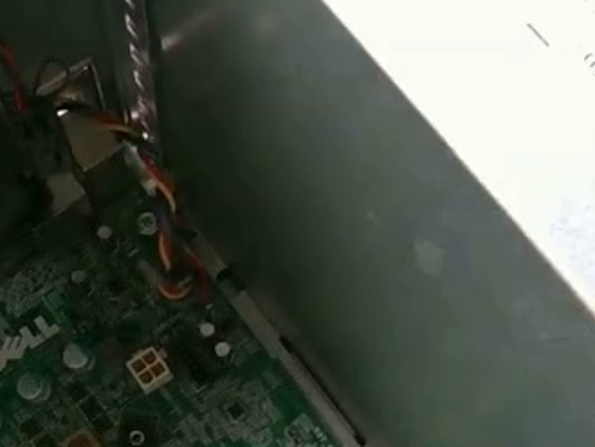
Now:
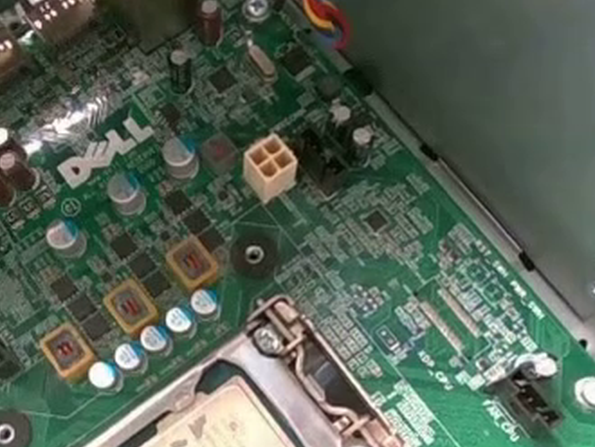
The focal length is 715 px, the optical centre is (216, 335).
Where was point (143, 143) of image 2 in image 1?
[50, 339]
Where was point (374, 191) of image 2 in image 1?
[235, 385]
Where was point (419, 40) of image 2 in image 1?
[266, 278]
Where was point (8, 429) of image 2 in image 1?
out of view
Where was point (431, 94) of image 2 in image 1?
[281, 312]
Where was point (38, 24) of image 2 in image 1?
out of view
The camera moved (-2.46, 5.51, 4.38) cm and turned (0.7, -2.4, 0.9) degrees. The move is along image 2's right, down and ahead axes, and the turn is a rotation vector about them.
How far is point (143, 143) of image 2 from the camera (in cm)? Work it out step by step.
Match in image 1: (50, 339)
Lens distortion: small
Without the rotation = (50, 339) rotated by (-0.7, 2.4, -0.9) degrees = (81, 350)
Shift in y = 350 - 143 = 207 px
Pixels from centre = 350 - 335 = 15 px
Depth = (focal length × move down - pixels from centre × move ahead) / shift = (715 × 5.51 - 15 × 4.38) / 207 = (3939.65 - 65.7) / 207 = 3873.95 / 207 = 18.7 cm
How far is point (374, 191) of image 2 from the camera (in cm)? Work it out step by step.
Match in image 1: (235, 385)
Lens distortion: small
Without the rotation = (235, 385) rotated by (-0.7, 2.4, -0.9) degrees = (266, 393)
Shift in y = 393 - 191 = 202 px
Pixels from centre = 393 - 335 = 58 px
Depth = (focal length × move down - pixels from centre × move ahead) / shift = (715 × 5.51 - 58 × 4.38) / 202 = (3939.65 - 254.04) / 202 = 3685.61 / 202 = 18.2 cm
